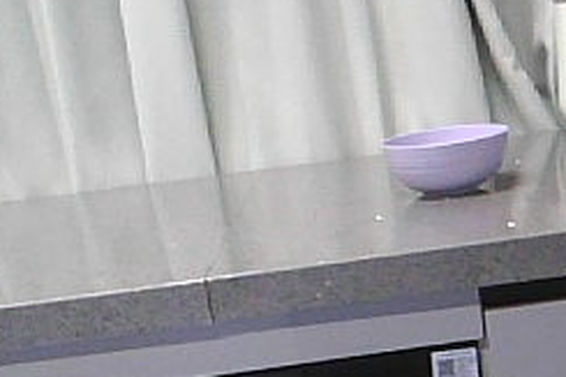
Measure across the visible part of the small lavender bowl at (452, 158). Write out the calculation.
Real span ≈ 11.4 cm
Opposite edges: (390, 164), (503, 155)
Span in the image = √((503 - 390)² + (164 - 155)²) = 113 px
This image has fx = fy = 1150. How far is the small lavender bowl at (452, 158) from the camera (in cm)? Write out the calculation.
Distance from the camera = focal length · real span / span in the image = 1150 · 11.4 / 113 = 116.0 cm
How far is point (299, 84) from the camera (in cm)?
154.9
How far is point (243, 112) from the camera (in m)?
1.567
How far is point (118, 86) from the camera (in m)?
1.546
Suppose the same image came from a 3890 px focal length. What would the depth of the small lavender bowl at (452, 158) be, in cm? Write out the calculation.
Distance from the camera = focal length · real span / span in the image = 3890 · 11.4 / 113 = 392.4 cm
